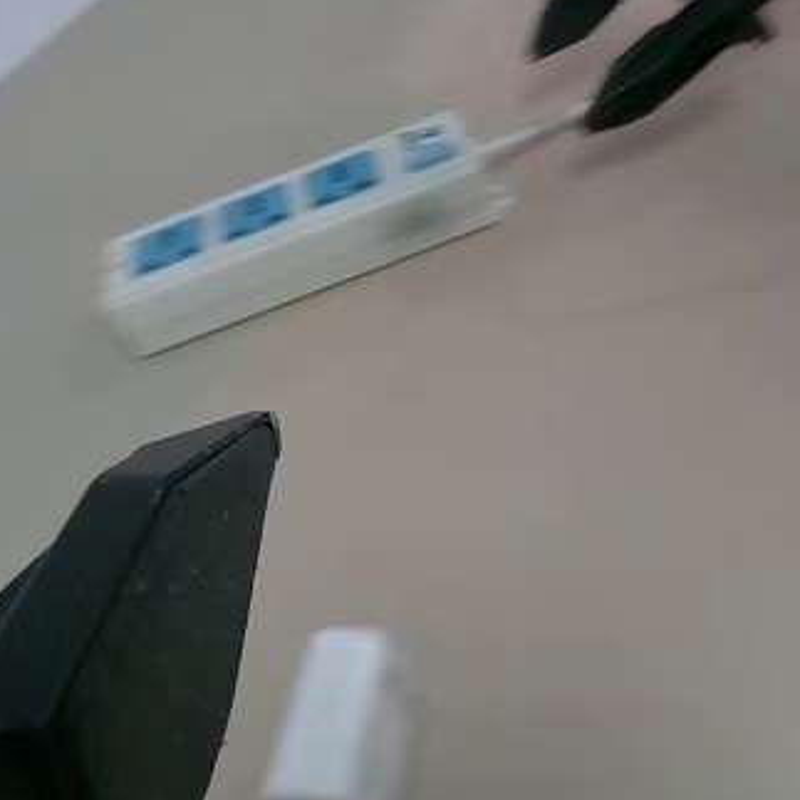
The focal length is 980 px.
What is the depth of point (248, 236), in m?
0.420
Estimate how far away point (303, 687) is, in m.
0.252
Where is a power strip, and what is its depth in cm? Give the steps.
Location: (409, 191)
Edges: (102, 308), (489, 161)
Size in pixels = √((489 - 102)² + (308 - 161)²) = 414 px
Real size ≈ 17.6 cm
Distance from the camera = focal length × real size / size in pixels = 980 × 17.6 / 414 = 41.7 cm
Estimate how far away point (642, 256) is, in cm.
38.7
